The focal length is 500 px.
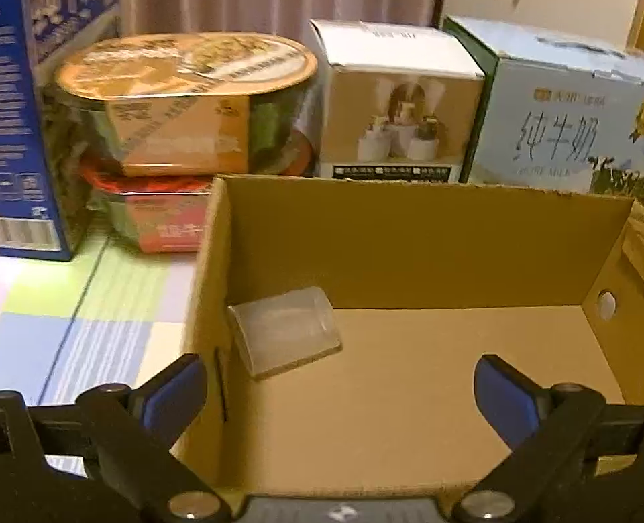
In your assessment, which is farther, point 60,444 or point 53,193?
point 53,193

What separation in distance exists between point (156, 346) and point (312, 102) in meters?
0.235

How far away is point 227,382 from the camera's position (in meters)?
0.343

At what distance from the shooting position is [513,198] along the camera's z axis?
339mm

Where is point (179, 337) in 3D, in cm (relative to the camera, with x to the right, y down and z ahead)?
(-11.2, 6.0, 37.9)

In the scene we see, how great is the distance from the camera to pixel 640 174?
463mm

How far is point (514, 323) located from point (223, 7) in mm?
1193

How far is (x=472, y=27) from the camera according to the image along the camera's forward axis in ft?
1.370

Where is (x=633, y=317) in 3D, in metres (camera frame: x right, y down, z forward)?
(0.254, 0.049, 0.351)

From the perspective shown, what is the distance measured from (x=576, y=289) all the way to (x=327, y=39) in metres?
0.312

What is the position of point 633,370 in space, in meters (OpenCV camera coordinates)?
(0.253, 0.092, 0.345)

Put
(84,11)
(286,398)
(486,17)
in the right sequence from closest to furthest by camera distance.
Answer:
(286,398) < (84,11) < (486,17)

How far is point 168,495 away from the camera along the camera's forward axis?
63mm

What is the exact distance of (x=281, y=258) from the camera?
365 mm

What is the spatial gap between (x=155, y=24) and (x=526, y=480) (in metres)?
1.361

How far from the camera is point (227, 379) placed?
0.337m

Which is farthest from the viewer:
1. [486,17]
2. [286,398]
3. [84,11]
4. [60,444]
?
[486,17]

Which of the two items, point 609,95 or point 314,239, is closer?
point 314,239

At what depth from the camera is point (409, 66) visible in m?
0.367

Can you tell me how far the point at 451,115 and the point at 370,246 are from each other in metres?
0.134

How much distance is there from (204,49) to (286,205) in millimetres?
155

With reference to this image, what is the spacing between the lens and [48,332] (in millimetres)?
364

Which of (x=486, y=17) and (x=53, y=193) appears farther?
(x=486, y=17)
